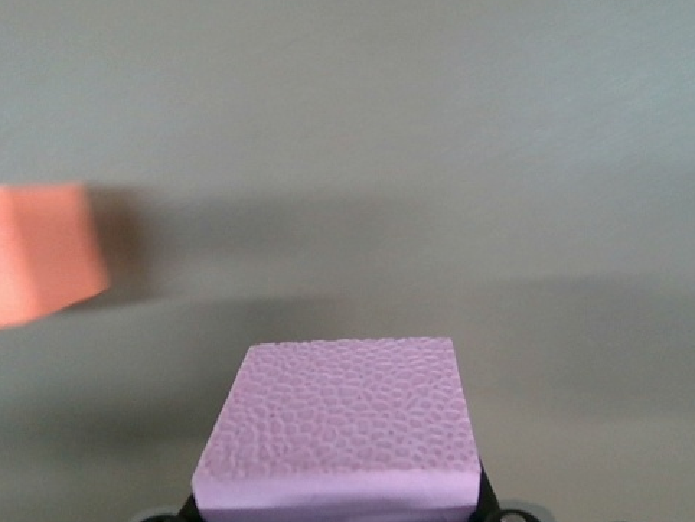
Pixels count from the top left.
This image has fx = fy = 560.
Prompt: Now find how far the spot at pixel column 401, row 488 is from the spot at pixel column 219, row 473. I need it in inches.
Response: Approximately 1.5 inches.

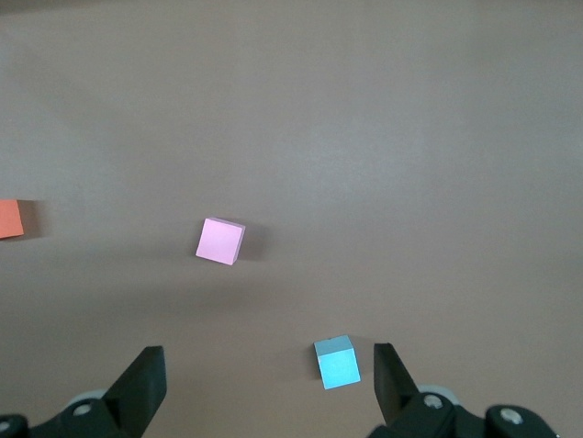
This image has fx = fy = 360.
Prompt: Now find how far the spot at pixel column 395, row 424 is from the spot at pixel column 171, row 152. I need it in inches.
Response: Approximately 23.3 inches.

